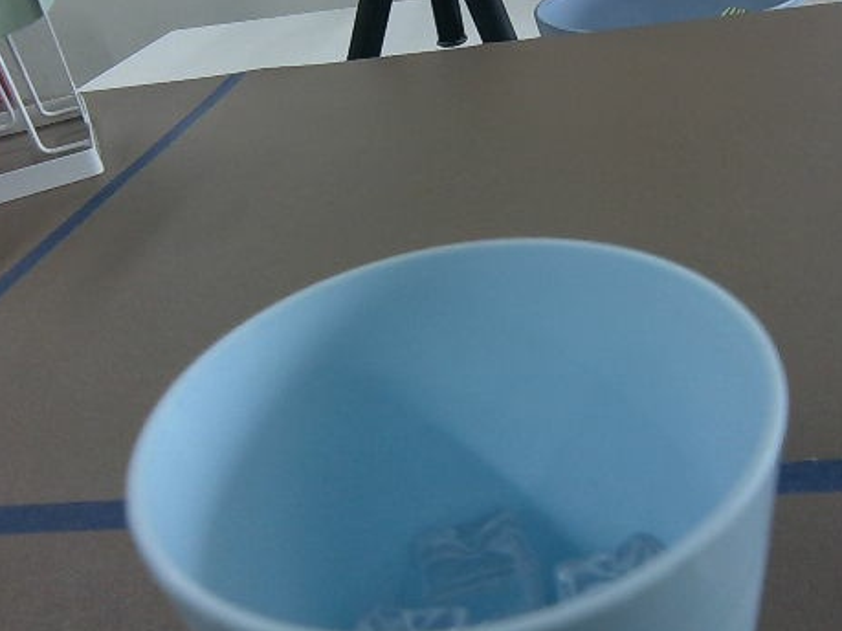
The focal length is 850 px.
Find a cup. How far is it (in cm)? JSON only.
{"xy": [576, 387], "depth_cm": 13.3}
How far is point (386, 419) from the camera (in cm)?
13.7
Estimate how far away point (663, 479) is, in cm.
13.0
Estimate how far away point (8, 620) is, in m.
0.189
